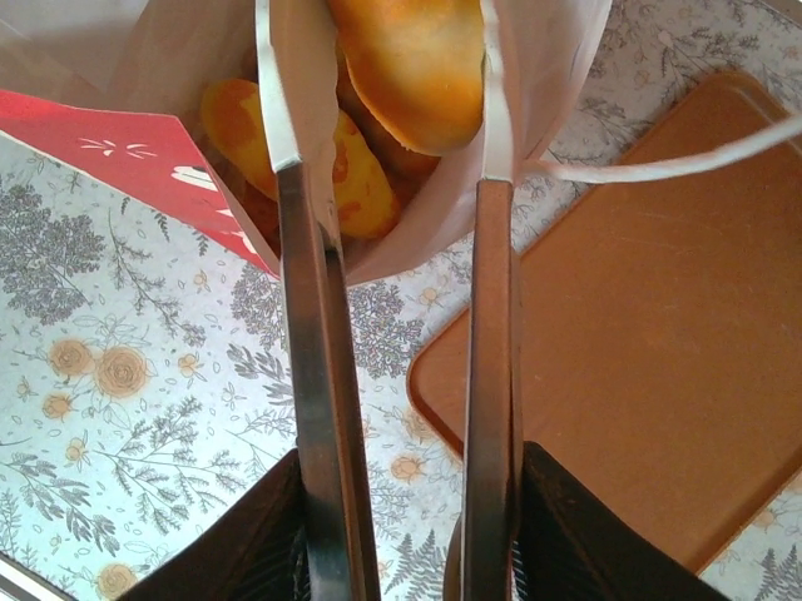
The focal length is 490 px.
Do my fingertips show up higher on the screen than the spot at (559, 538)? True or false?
True.
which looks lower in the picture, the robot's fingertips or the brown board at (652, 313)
The robot's fingertips.
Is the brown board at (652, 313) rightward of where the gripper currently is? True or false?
true
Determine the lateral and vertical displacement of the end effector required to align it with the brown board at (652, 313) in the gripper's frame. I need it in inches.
7.6 in right; 4.2 in down.
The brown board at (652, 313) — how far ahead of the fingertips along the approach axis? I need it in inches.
10.6 in forward.
